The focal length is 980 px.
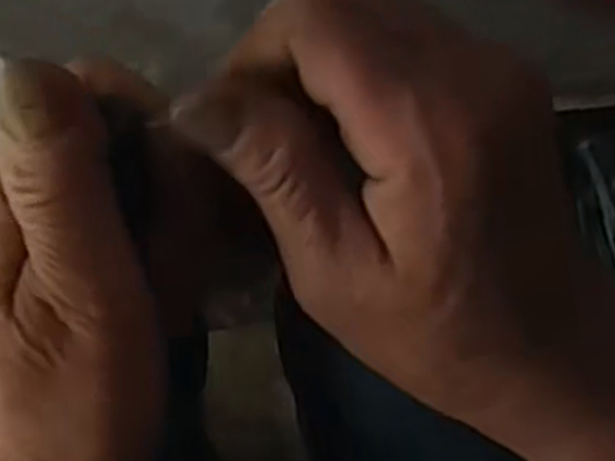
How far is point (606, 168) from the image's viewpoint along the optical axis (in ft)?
3.970

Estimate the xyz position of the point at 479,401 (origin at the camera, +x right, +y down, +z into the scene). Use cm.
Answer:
(3.9, 3.9, 24.0)

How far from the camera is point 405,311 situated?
0.220 metres

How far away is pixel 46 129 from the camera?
0.198 metres

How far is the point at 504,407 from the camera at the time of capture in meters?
0.242

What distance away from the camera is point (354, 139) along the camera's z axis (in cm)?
21.3

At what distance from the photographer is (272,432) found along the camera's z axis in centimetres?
50.9

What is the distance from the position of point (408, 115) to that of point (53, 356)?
9.3 cm

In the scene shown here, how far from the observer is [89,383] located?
21.6cm

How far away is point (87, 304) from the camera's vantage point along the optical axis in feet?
0.695

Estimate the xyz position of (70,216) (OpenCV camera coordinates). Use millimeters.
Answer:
(-51, -3, 207)

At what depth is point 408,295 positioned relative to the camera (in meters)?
0.218

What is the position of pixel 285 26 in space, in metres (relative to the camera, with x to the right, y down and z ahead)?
(-0.005, -0.045, 0.212)
